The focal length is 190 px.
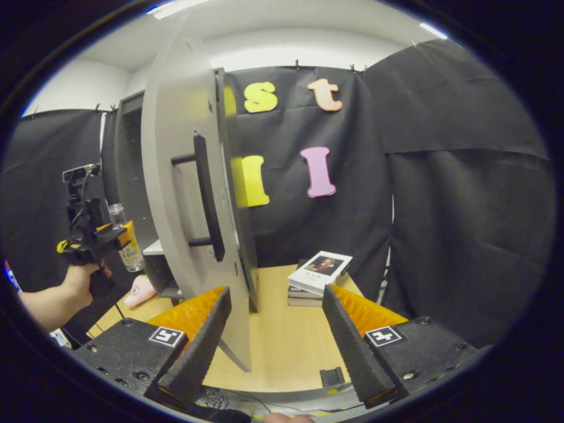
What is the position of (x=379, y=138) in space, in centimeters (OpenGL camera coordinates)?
(54.5, 45.8, -86.8)

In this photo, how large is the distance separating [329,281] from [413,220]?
0.60 metres

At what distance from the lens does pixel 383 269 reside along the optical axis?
1037 millimetres

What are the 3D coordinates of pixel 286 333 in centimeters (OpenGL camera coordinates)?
(1.8, -42.9, -46.5)

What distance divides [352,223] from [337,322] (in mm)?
929

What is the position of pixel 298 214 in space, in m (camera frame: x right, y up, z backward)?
(0.082, -0.015, -0.951)

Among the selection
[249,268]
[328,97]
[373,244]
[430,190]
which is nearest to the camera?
[249,268]

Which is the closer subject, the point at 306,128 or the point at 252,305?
the point at 252,305

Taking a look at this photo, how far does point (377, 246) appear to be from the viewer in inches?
39.08

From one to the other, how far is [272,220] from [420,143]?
0.87 m

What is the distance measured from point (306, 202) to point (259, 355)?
784mm

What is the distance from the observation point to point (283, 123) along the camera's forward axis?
869 millimetres

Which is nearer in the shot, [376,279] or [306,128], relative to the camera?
[306,128]

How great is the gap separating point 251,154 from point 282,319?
84.2 cm

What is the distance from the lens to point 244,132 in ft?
2.91

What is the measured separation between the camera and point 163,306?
541mm

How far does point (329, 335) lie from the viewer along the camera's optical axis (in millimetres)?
434

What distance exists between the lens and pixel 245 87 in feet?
2.72

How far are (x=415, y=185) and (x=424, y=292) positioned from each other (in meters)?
0.65

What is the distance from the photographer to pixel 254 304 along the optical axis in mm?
579

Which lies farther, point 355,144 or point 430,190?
point 355,144

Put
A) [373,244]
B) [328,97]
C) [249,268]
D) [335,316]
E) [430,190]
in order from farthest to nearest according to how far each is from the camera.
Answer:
1. [373,244]
2. [328,97]
3. [430,190]
4. [249,268]
5. [335,316]

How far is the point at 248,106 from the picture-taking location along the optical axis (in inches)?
33.78
